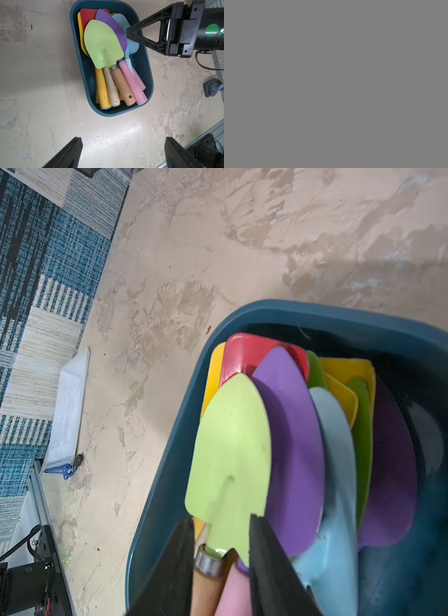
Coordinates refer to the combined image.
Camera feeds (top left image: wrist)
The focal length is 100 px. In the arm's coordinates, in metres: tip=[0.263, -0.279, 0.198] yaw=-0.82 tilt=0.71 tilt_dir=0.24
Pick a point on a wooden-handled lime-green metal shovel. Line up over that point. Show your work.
Wooden-handled lime-green metal shovel: pixel (103, 43)
Spot straight below the gripper: (97, 115)
Gap right in the image ≈ -0.002 m
Gap up in the image ≈ 0.152 m
Image right, in the arm's axes = (cos(yaw), sin(yaw)) = (cos(-0.82), sin(-0.82)) = (0.682, -0.731)
Image up, in the arm's axes = (-sin(yaw), cos(yaw)) = (0.731, 0.682)
Move = gap right × image right + gap up × image up = -0.002 × (0.682, -0.731) + 0.152 × (0.731, 0.682) = (0.110, 0.105) m
Goal = tip + move = (0.263, -0.279) + (0.110, 0.105) = (0.373, -0.174) m
Length of the move = √(0.110² + 0.105²) = 0.152 m
Lined up already (within 0.02 m)? 0.152 ≥ 0.02, so no
